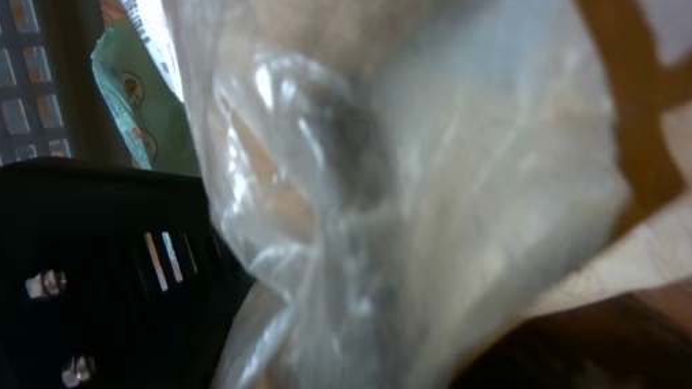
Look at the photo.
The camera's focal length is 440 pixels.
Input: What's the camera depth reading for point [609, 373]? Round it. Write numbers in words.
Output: six centimetres
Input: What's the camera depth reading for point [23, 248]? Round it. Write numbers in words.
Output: nine centimetres
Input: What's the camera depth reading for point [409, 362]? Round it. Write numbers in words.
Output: seven centimetres
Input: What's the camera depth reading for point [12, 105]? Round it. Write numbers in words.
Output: thirty-two centimetres
